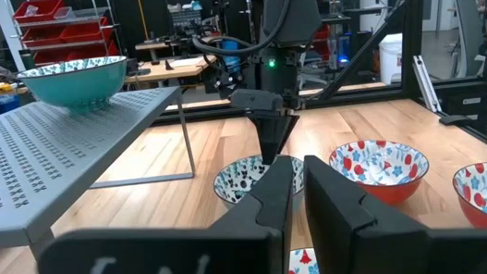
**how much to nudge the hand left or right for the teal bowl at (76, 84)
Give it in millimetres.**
231 millimeters left.

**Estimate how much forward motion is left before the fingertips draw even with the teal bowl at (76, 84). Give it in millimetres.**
229 millimeters.

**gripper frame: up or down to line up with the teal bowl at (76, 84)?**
Down.

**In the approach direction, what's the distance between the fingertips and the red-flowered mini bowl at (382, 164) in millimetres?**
283 millimeters.

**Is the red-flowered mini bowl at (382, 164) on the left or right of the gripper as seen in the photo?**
Right.

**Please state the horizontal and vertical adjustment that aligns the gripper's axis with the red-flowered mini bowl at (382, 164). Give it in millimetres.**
146 millimeters right, 150 millimeters down.

